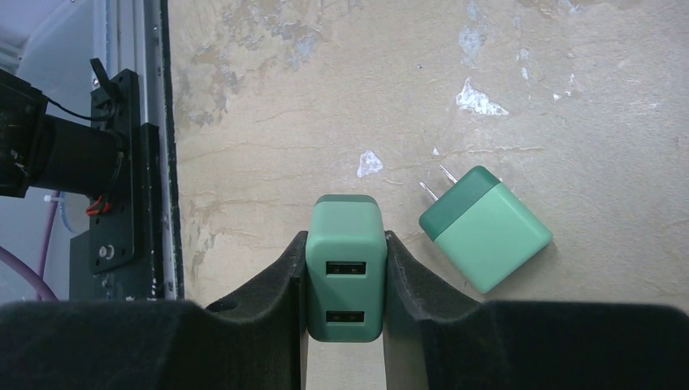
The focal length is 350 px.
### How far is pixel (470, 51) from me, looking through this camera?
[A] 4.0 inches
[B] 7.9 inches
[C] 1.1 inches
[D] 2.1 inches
B

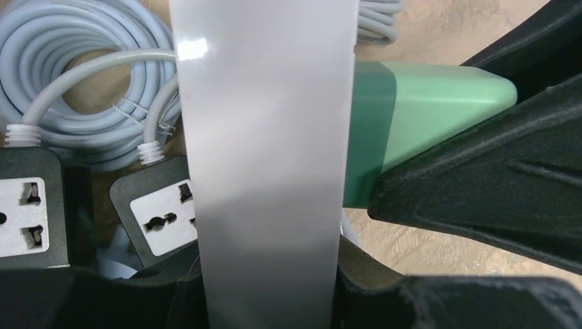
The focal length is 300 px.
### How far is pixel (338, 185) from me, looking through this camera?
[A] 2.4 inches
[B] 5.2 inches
A

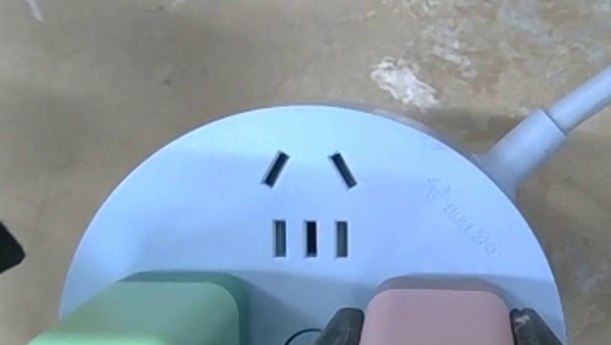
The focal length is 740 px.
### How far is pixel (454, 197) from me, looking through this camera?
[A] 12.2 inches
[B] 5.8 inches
B

